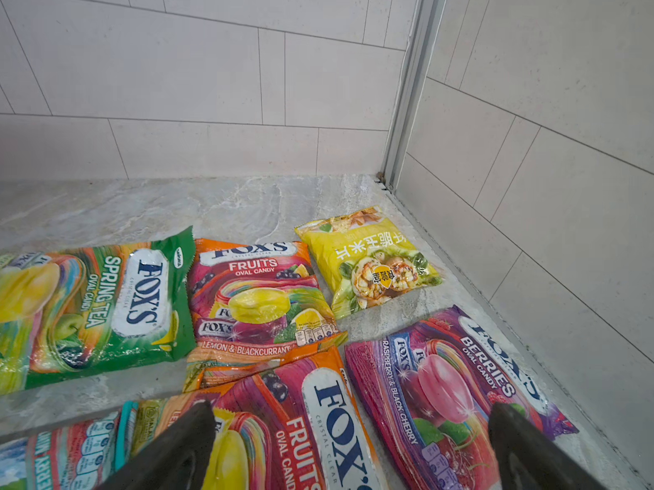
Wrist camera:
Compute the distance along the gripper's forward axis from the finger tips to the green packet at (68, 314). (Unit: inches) 4.5
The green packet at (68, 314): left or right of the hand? left
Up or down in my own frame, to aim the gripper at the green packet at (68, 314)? down
